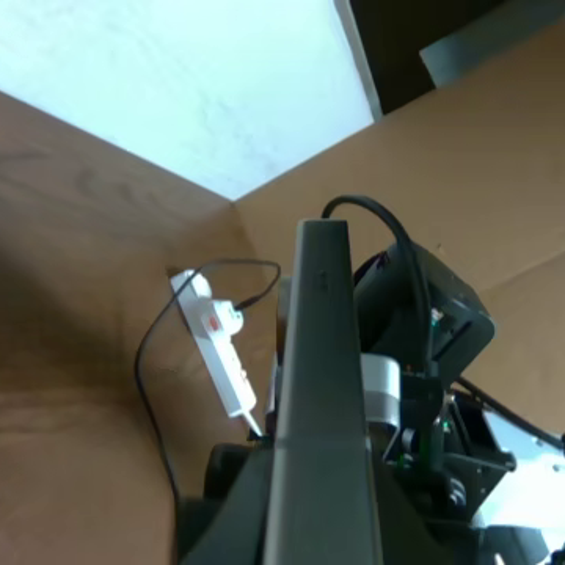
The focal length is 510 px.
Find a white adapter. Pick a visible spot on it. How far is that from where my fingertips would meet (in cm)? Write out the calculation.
Where the fingertips would meet: at (327, 464), depth ≈ 9.5 cm
White adapter: at (214, 320), depth ≈ 68.1 cm
Ahead = object depth - fingertip depth = 68.1 - 9.5 = 58.6 cm
Right of the fingertips ≈ -15.7 cm
Down from the fingertips ≈ 1.6 cm
Total distance = sqrt(ahead^2 + right^2 + down^2) = sqrt(58.6^2 + (-15.7)^2 + 1.6^2) = 60.7 cm
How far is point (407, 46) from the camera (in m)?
0.94
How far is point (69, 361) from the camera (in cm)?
45.1
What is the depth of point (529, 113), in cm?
95.8
